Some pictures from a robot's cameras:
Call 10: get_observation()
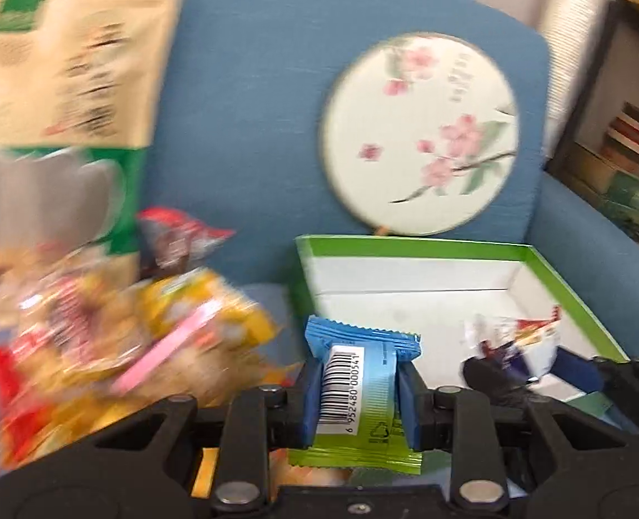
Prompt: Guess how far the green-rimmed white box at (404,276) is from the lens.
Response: 16.9 inches

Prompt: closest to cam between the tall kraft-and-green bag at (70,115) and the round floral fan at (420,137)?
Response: The tall kraft-and-green bag

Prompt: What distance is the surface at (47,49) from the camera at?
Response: 9.5 inches

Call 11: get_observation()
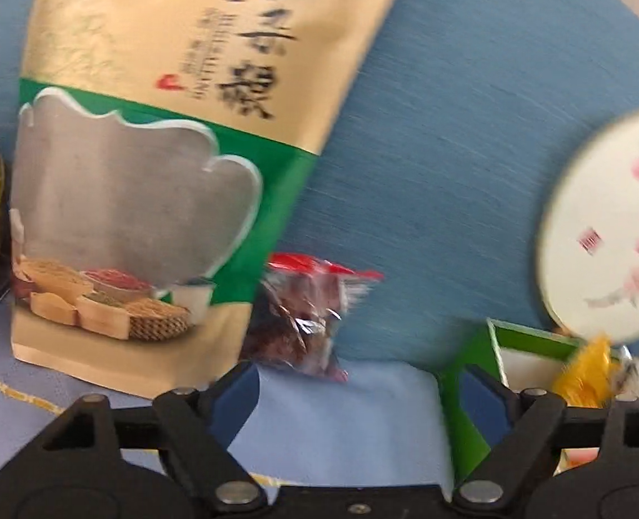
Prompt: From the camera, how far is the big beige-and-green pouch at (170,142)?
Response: 6.3 inches

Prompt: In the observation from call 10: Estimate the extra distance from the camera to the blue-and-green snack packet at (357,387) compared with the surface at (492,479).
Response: 2.8 inches

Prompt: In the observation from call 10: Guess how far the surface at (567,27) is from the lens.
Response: 16.0 inches

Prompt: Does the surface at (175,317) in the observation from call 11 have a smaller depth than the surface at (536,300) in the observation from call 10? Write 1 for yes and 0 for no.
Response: 1

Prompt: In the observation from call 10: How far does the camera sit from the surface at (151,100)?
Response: 11.6 inches

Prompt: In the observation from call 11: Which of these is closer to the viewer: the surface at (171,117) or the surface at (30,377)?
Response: The surface at (171,117)

